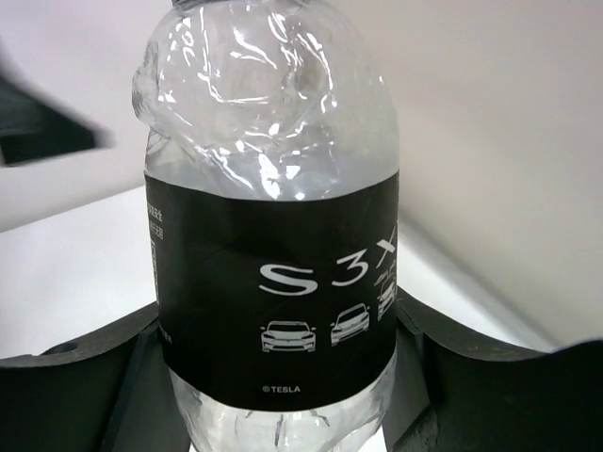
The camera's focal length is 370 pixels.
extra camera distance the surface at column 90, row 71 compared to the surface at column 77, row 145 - 38 centimetres
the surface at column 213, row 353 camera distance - 7 centimetres
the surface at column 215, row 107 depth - 8 centimetres
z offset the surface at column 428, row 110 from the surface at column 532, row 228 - 8 centimetres
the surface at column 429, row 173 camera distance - 62 centimetres
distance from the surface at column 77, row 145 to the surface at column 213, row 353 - 28 centimetres
